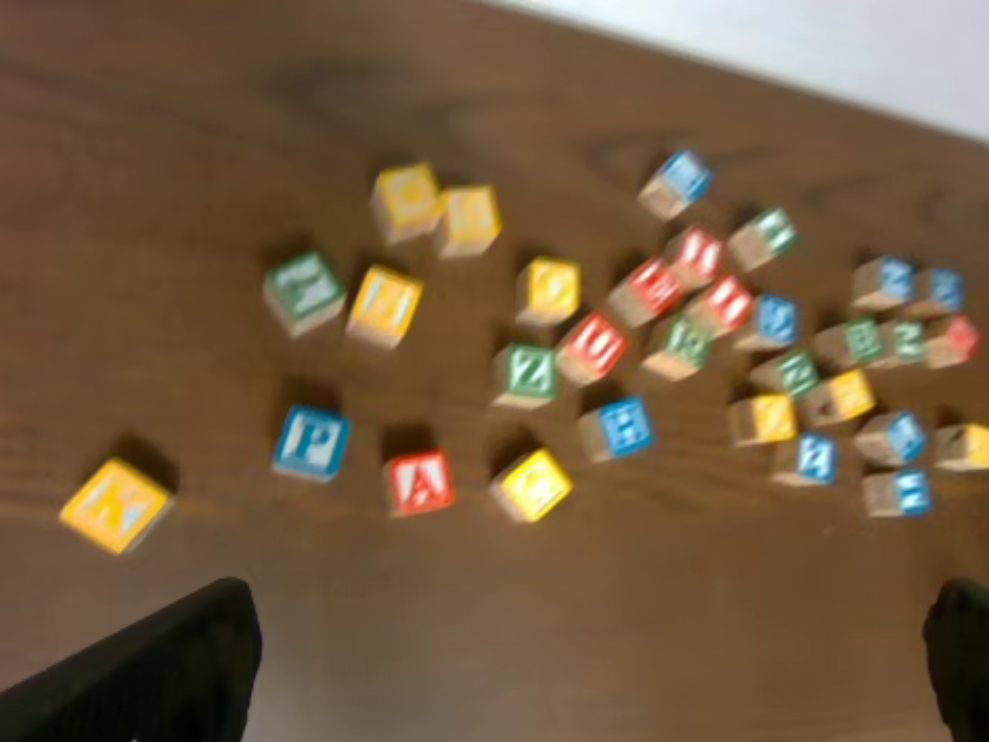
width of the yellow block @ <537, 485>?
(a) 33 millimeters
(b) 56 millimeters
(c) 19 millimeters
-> (a)
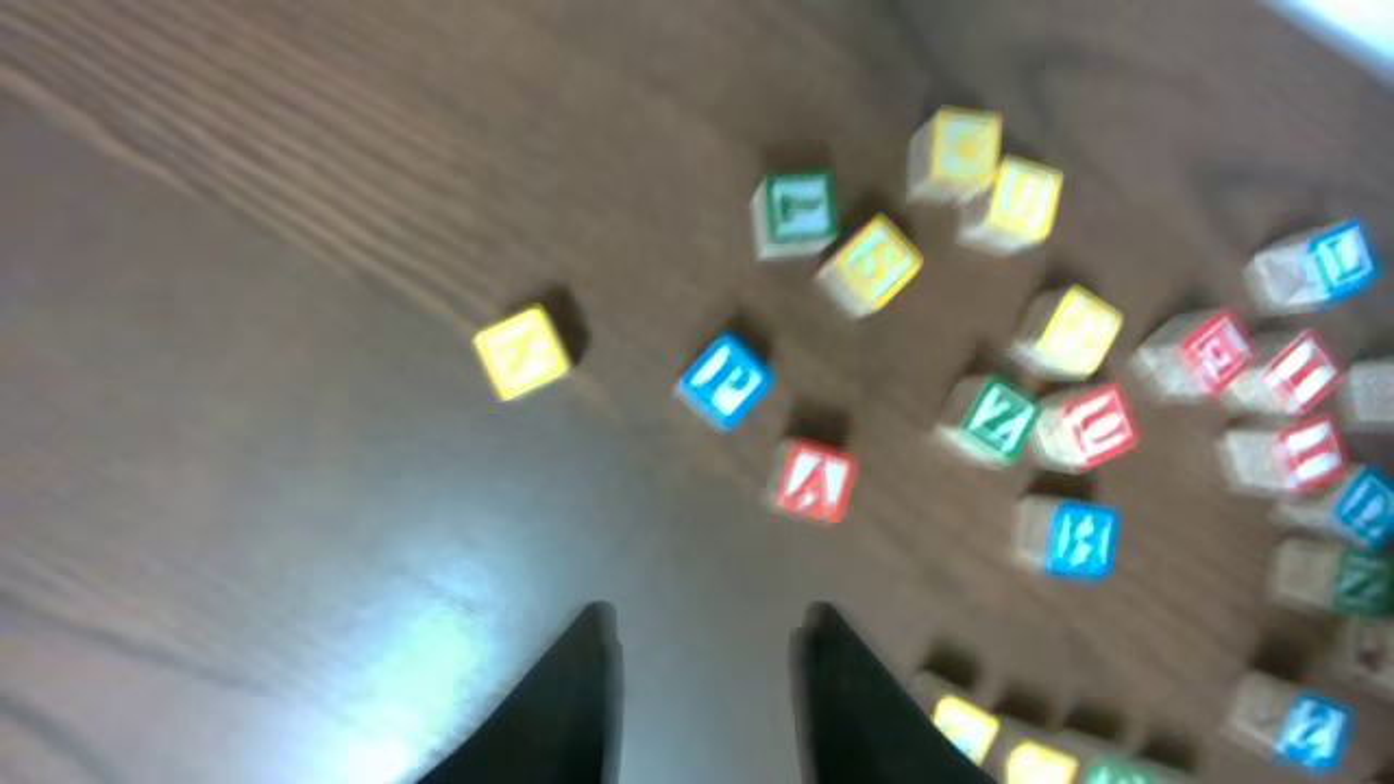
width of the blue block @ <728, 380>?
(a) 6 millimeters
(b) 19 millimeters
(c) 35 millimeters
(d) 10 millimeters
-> (c)
